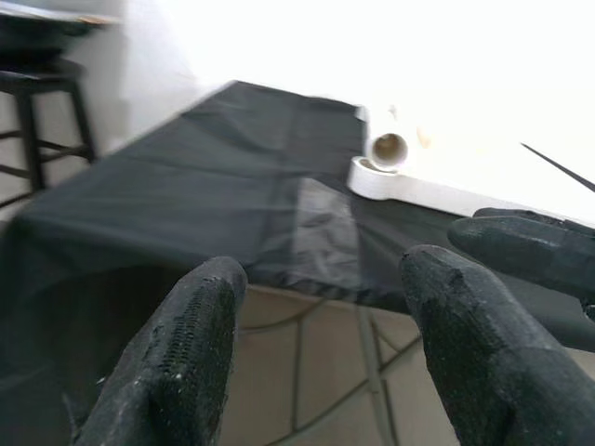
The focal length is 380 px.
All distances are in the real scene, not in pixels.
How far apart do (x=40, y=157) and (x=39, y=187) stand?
71mm

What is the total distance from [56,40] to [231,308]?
3.415ft

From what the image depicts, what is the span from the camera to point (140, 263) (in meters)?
0.342

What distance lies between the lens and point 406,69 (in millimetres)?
1006

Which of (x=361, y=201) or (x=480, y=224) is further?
(x=361, y=201)

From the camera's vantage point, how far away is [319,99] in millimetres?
1010

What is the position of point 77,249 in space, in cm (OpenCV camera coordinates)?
(-20.2, 2.5, 34.0)

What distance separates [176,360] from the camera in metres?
0.062

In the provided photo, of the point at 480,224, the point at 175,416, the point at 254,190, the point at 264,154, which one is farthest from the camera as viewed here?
the point at 264,154

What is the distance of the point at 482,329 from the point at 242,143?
53.6 centimetres

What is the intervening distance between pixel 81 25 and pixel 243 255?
84.6cm

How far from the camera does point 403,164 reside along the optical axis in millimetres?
487

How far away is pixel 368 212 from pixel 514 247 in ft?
0.921

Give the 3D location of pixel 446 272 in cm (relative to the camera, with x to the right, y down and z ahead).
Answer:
(3.1, 1.1, 8.0)

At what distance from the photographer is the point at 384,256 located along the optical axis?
37.4cm

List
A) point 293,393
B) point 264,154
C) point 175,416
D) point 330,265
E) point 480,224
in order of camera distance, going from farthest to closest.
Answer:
point 293,393 > point 264,154 > point 330,265 > point 480,224 > point 175,416

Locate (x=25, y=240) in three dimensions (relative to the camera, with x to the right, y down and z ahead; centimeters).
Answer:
(-24.7, 1.7, 33.6)

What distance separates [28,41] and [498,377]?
1076 millimetres

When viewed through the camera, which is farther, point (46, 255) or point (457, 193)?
point (457, 193)

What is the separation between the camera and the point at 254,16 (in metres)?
0.962

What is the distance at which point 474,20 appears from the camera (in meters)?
0.944

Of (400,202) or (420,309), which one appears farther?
(400,202)

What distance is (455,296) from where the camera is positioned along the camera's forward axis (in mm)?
73
